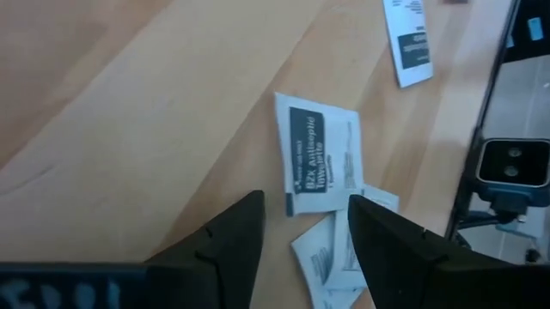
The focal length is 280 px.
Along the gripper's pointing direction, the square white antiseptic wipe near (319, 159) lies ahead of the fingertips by 0.02m.
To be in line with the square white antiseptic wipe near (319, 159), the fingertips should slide 0.01m right.
